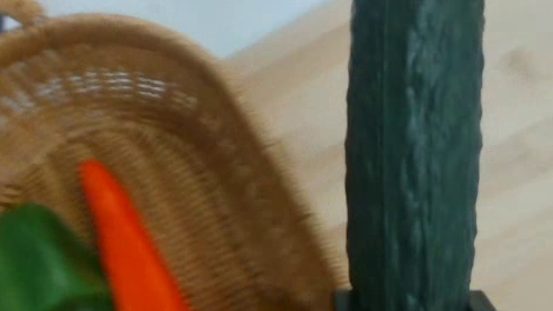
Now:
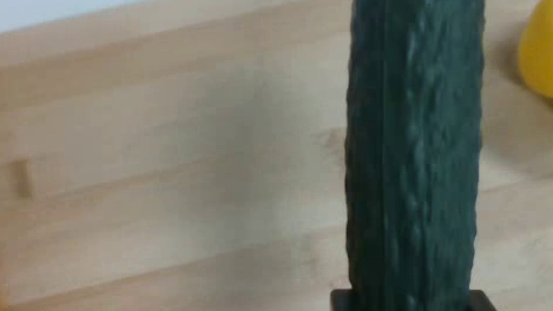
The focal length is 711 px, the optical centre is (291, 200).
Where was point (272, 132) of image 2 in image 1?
hidden
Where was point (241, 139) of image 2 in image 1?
hidden
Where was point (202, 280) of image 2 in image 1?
hidden
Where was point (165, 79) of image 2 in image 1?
hidden
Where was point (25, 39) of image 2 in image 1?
[257, 52]
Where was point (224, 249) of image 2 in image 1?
hidden
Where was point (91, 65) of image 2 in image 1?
[310, 56]
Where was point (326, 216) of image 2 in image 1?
[524, 117]
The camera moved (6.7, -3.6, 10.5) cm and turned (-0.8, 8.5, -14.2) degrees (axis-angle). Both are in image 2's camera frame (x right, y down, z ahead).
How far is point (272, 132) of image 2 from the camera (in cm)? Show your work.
Match in image 1: hidden, so can't triangulate
Estimated depth: about 34.4 cm
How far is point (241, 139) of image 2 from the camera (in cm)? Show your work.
Match in image 1: hidden, so can't triangulate
Estimated depth: about 34.4 cm
